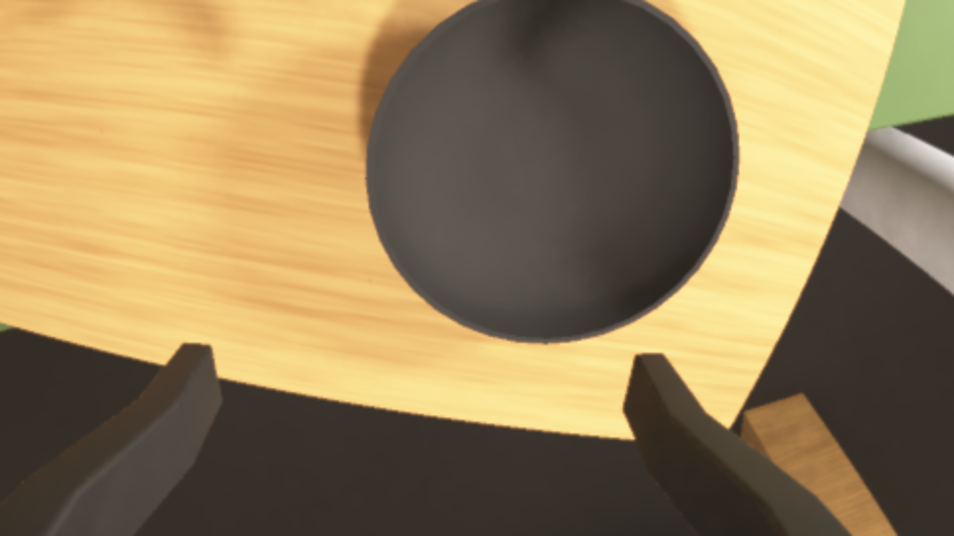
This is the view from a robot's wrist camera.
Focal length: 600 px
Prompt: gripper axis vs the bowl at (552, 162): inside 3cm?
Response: no

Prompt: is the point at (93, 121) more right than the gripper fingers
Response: no

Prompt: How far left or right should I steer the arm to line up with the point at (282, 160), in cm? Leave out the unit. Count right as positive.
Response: -6.4

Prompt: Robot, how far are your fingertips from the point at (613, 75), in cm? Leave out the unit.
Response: 16.3

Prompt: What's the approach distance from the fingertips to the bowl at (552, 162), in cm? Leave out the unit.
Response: 13.7

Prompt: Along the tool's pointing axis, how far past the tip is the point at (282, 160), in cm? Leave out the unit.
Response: 14.2

